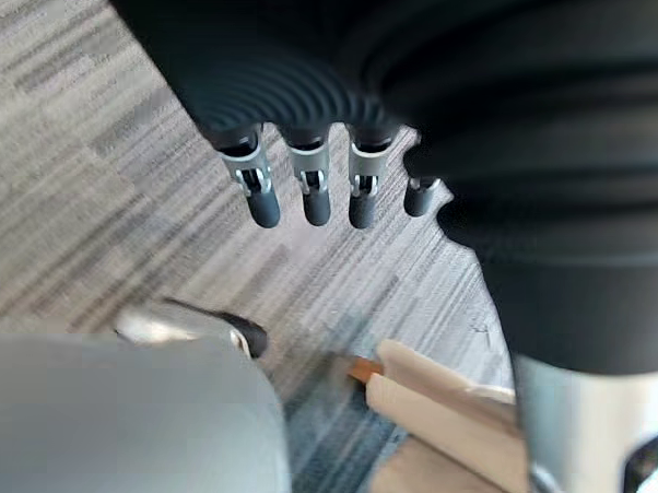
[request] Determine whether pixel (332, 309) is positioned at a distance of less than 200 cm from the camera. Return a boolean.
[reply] true
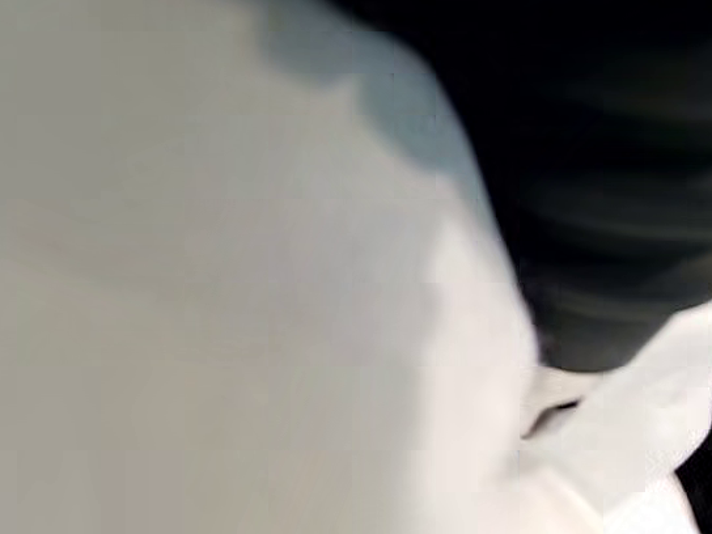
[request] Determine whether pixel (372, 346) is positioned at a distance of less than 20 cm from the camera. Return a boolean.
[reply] true
